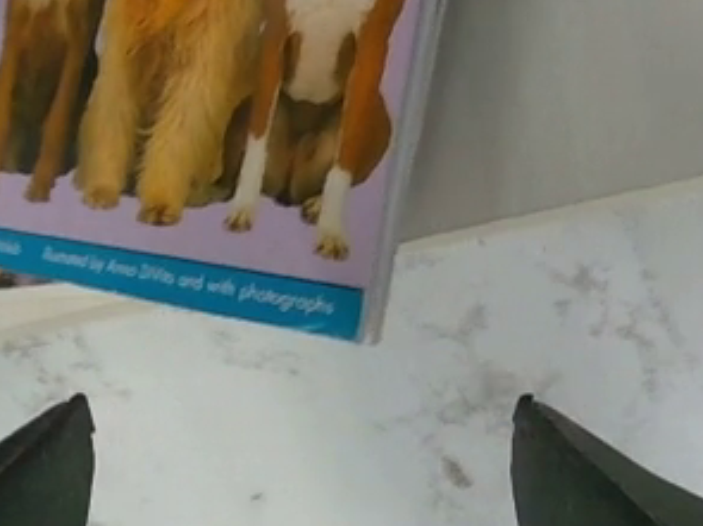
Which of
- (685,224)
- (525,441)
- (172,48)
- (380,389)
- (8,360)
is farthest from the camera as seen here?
(8,360)

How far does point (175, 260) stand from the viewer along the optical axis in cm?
23.1

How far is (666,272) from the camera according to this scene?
280mm

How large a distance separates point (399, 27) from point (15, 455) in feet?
0.43

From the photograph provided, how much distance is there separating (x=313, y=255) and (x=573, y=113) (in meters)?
0.07

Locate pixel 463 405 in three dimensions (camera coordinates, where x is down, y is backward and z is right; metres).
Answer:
(0.046, -0.301, 0.036)

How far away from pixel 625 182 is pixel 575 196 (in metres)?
0.01

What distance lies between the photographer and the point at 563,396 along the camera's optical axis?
288mm

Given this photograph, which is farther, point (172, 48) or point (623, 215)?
point (623, 215)

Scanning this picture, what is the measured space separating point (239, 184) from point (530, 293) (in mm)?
114

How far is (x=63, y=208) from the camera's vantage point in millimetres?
255

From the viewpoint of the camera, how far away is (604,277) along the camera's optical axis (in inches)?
11.32

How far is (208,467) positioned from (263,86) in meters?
0.17

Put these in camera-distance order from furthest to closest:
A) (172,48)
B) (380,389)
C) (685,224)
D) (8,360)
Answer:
(8,360), (380,389), (685,224), (172,48)

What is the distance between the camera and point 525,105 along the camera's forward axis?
0.24 meters

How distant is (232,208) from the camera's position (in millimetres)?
224

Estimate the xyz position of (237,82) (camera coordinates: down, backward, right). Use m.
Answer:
(-0.044, -0.229, -0.028)

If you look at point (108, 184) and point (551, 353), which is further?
point (551, 353)

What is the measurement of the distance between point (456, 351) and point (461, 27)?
0.11m

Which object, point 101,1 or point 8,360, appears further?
point 8,360

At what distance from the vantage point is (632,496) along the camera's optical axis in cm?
10.3

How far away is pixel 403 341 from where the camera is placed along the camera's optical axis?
1.028 ft

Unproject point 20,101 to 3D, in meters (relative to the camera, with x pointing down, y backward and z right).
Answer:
(-0.048, -0.272, -0.098)
